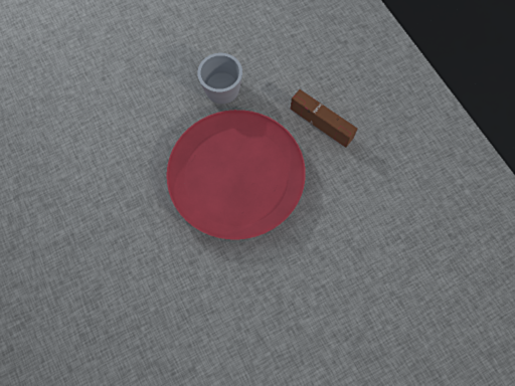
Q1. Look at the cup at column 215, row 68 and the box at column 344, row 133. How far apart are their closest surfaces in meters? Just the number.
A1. 0.060

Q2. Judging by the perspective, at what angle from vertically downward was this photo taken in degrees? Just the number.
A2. 18

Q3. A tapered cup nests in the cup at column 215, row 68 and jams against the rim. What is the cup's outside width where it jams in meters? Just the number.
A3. 0.044

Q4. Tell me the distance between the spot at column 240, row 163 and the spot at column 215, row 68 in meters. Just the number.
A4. 0.120

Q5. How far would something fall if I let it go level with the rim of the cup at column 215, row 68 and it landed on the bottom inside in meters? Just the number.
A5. 0.029

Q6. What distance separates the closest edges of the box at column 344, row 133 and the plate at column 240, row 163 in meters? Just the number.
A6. 0.029

